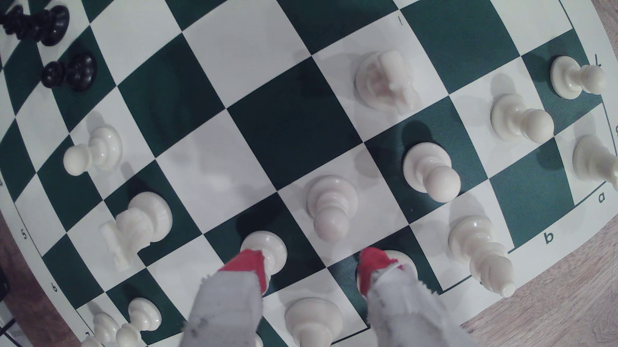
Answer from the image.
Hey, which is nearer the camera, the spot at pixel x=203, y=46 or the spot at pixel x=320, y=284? the spot at pixel x=203, y=46
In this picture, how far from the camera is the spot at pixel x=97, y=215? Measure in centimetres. 15.5 cm
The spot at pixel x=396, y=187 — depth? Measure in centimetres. 14.6 cm
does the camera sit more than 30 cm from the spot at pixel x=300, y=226 no
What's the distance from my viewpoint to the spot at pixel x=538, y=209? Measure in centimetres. 14.7 cm
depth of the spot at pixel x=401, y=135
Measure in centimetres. 14.1 cm
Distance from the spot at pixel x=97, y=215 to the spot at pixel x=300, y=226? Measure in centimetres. 9.6 cm
